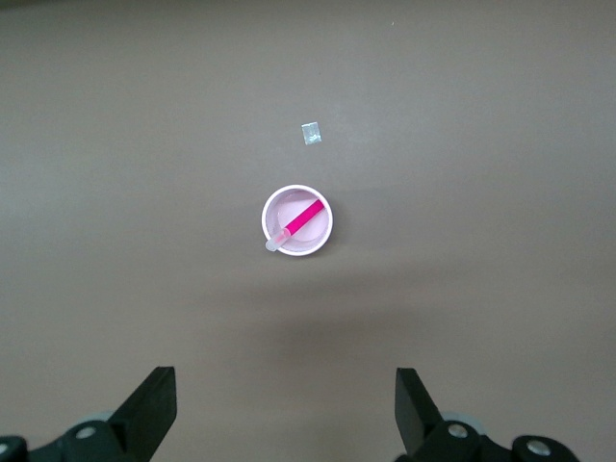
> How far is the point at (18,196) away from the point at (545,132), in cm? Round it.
79 centimetres
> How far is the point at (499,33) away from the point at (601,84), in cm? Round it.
16 centimetres
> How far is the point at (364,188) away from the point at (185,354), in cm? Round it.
39 centimetres
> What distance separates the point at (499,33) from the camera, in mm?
504 millimetres
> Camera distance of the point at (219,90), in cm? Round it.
54 centimetres
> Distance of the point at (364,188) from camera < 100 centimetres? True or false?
True
